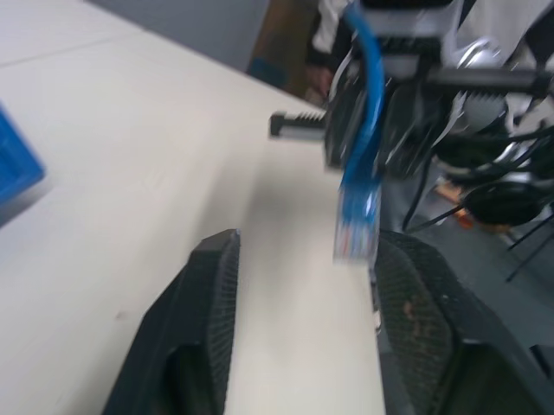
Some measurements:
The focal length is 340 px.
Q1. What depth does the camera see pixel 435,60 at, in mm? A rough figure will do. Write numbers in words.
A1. one hundred thirty-seven millimetres

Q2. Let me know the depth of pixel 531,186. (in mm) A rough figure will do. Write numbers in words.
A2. two hundred sixty-four millimetres

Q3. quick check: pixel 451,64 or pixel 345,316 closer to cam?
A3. pixel 451,64

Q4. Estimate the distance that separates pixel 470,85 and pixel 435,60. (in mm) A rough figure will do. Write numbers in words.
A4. seventeen millimetres

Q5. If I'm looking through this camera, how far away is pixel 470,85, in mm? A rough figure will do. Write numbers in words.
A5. one hundred thirty-seven millimetres

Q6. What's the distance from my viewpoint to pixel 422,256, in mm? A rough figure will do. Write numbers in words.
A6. seventy-six millimetres

